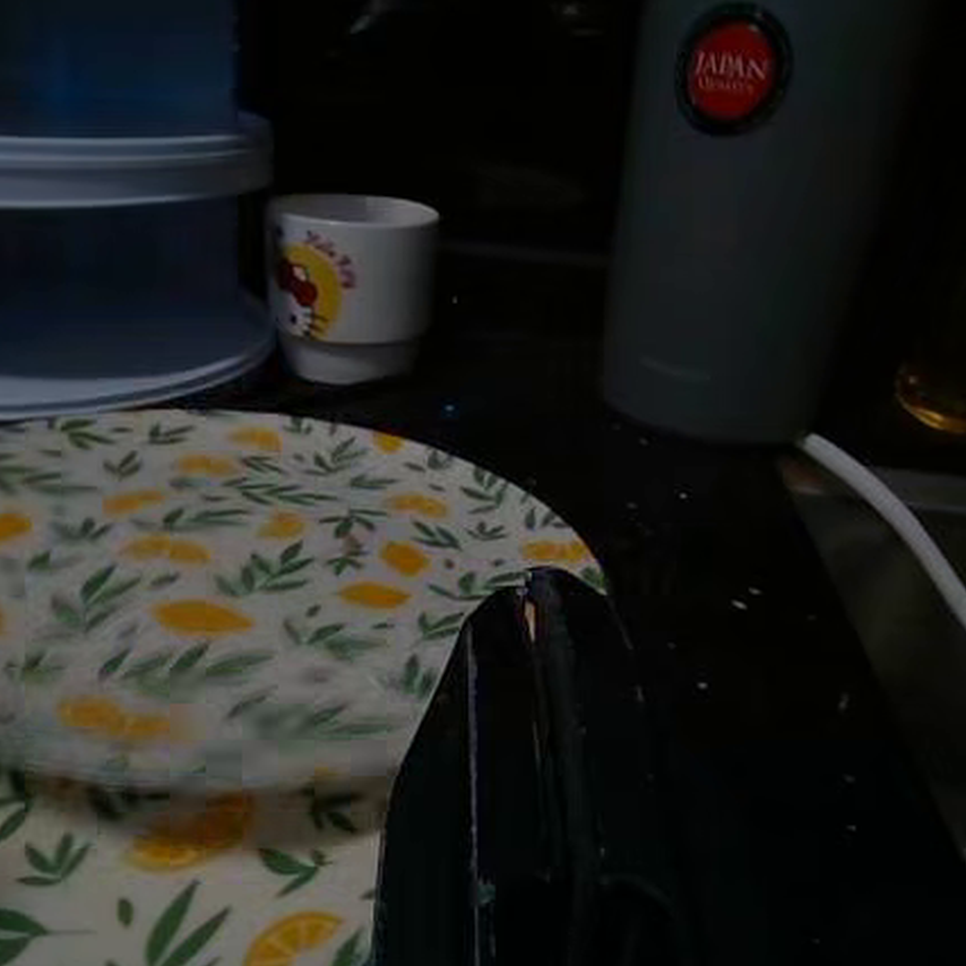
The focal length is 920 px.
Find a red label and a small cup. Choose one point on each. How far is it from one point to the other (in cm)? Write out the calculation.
Red label: pixel (734, 57), depth ≈ 35.5 cm
Small cup: pixel (351, 259), depth ≈ 42.3 cm
Gap in the image plane ≈ 16.7 cm
Depth gap = 42.3 − 35.5 = 6.8 cm
Total distance = √(gap in the image plane² + depth gap²) = √(16.7² + 6.8²) = 18.0 cm
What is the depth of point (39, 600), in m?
0.235
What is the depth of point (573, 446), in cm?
41.6
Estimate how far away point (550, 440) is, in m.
0.421
